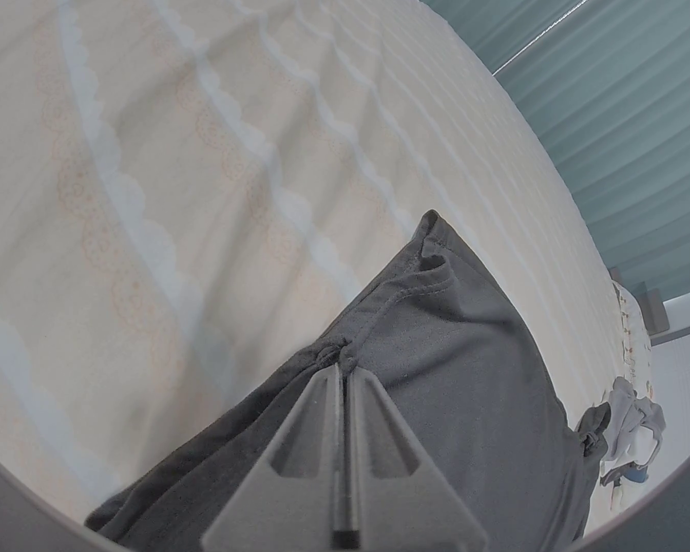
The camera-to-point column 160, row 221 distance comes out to 0.103m.
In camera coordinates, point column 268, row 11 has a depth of 0.175m.
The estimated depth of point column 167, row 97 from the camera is 0.112m.
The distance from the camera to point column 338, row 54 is 0.213m.
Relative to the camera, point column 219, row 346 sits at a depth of 0.106m.
